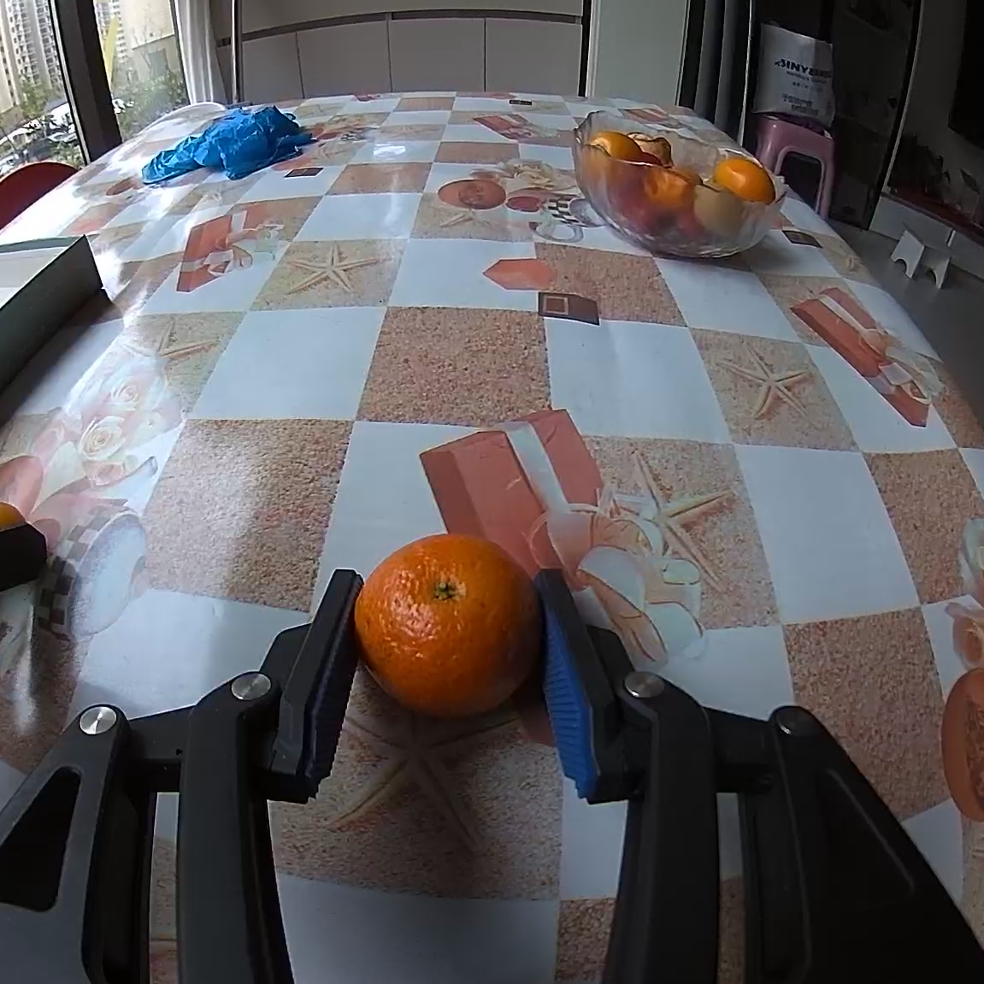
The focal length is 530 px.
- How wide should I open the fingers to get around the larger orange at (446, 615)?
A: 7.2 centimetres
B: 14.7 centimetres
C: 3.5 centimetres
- C: 3.5 centimetres
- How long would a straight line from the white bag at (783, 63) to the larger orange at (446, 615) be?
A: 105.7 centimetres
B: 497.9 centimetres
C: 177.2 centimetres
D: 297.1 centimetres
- C: 177.2 centimetres
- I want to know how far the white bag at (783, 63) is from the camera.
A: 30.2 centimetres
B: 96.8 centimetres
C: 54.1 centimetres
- B: 96.8 centimetres
